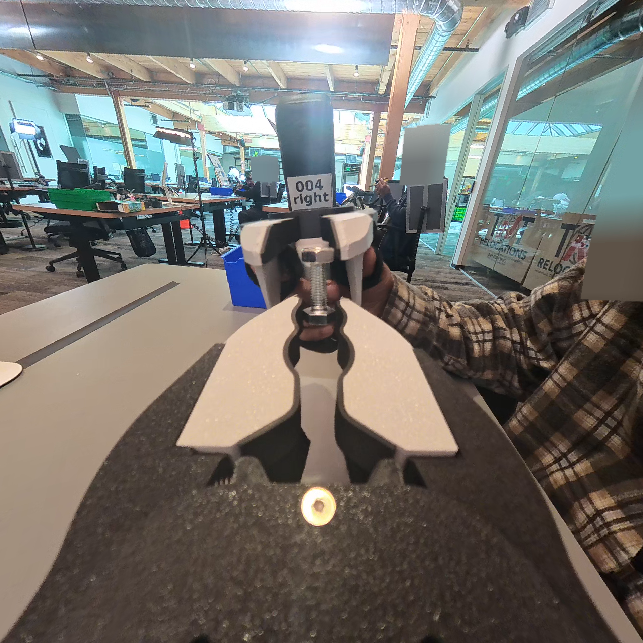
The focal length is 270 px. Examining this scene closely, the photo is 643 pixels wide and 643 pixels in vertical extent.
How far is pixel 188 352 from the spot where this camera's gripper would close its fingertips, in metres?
0.318

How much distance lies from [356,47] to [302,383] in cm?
453.0

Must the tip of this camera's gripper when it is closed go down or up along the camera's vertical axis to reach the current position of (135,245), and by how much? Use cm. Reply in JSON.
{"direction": "up", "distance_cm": 84.0}

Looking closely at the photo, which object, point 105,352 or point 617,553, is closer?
point 617,553

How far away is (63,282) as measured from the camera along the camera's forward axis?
8.415 feet

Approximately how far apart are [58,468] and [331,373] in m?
0.280

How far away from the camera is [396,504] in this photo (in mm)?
50

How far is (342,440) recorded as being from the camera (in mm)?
76

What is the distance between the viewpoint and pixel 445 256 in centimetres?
495.5

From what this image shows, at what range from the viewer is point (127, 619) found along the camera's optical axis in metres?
0.037

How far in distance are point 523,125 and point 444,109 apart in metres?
2.148

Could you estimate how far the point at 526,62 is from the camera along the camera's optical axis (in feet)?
9.856

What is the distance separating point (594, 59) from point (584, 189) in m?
1.289

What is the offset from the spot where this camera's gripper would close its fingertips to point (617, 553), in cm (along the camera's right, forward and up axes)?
(22.7, 6.2, -18.7)

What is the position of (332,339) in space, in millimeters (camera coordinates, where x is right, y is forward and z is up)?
(10, 246, -16)

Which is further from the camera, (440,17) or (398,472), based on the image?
(440,17)

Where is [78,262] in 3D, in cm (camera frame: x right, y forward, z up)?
(-260.4, 289.6, 63.4)

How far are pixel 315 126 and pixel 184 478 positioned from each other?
0.237 meters

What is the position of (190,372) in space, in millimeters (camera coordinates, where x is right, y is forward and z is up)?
(-40, 82, -16)

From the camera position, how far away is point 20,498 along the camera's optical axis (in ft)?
0.671

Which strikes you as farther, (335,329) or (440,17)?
(440,17)

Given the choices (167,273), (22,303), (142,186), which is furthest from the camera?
(142,186)

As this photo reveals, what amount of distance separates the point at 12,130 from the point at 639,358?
631.3cm

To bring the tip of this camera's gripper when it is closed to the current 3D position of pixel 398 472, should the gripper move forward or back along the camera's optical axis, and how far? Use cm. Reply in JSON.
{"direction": "back", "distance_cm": 8.5}

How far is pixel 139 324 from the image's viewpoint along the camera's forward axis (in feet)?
1.499

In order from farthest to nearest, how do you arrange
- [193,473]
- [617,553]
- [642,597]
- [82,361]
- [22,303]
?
[22,303]
[82,361]
[617,553]
[642,597]
[193,473]

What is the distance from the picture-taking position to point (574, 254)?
93.71 inches
